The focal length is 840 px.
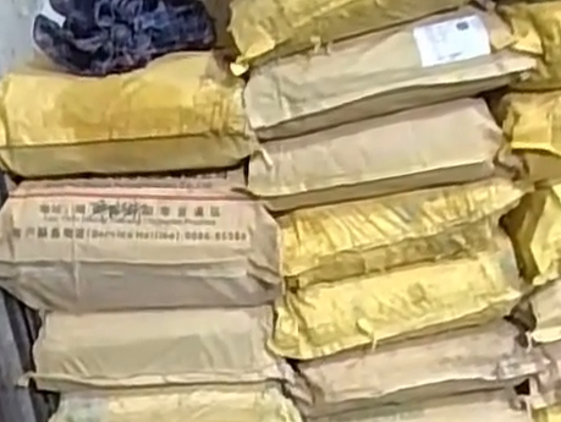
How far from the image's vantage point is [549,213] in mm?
1297

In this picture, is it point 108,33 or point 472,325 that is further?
point 472,325

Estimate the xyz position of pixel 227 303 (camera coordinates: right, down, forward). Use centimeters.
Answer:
(-8.5, 14.9, 135.6)

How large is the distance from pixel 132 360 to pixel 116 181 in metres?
0.296

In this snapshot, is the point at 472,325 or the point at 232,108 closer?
the point at 232,108

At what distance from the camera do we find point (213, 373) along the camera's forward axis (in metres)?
1.368

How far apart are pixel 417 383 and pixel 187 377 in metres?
0.372

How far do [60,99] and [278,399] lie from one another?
591 millimetres

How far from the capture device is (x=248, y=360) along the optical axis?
135.7 cm

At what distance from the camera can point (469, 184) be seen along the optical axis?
1296mm

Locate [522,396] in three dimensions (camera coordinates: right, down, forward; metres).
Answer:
(0.393, 0.302, 1.386)

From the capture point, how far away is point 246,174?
1.293m

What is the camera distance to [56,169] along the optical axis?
4.204 feet

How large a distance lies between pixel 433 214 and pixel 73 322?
603 millimetres

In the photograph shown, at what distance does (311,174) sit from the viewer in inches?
50.76

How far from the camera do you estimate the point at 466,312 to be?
53.03 inches

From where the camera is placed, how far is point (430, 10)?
1240 mm

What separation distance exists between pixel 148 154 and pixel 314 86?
27.7 centimetres

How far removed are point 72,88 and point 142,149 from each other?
0.136m

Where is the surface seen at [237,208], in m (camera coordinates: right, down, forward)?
(-0.067, -0.004, 1.318)
